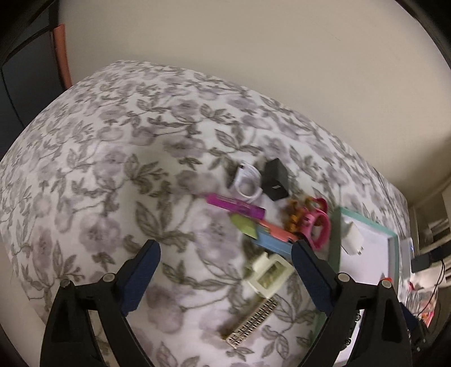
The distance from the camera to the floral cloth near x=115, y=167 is 24 centimeters.
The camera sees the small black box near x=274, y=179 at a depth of 23 centimeters.
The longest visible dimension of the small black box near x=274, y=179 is 6 centimeters.
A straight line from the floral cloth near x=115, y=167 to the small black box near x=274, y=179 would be 25 centimeters long.
